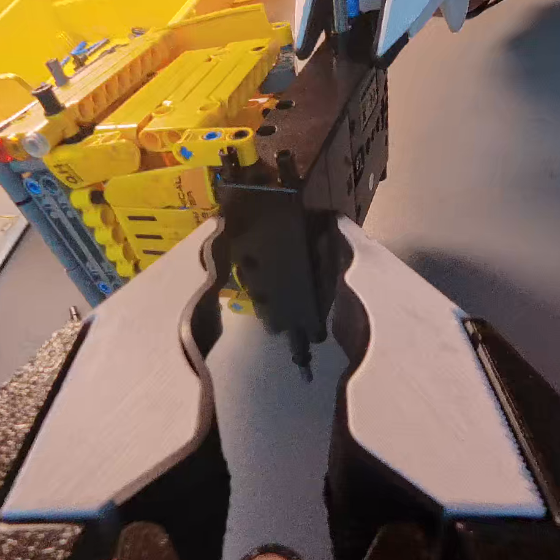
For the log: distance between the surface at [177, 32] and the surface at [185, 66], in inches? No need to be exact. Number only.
1
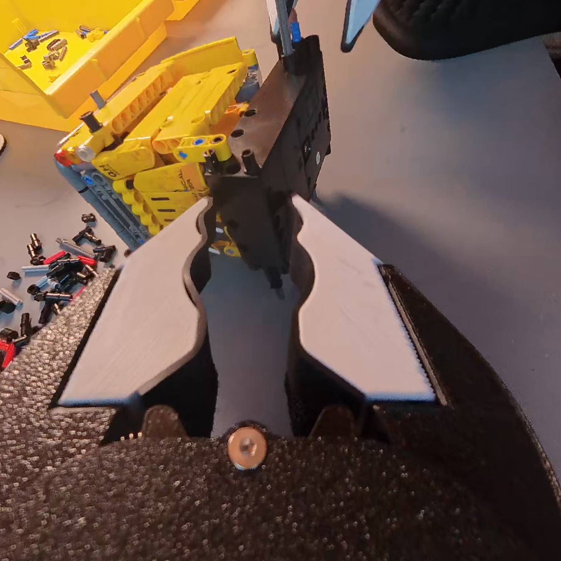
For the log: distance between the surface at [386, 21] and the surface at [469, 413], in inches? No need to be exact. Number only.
14
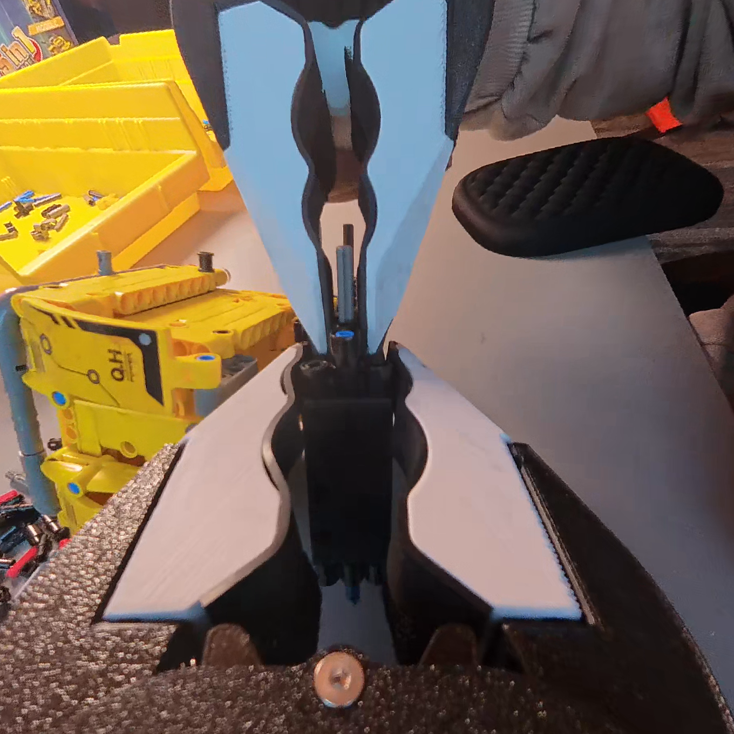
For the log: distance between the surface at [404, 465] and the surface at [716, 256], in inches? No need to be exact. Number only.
16
